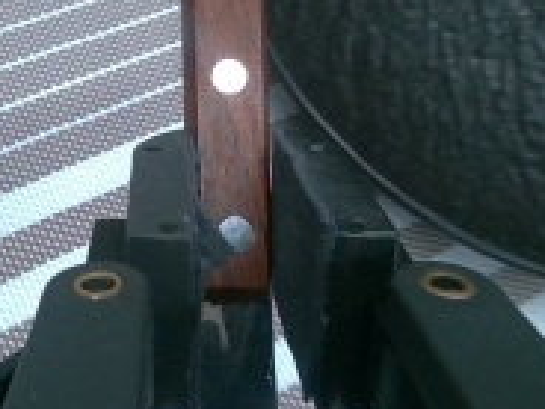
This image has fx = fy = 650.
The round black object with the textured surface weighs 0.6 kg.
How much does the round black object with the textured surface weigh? The round black object weighs 0.6 kg.
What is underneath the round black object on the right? A striped cloth or mat
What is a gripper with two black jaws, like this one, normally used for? Grasping and holding objects
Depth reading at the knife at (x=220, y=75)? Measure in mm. 105 millimeters
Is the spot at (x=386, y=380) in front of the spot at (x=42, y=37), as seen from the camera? yes
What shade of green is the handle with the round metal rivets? It's reddish-brown, not green
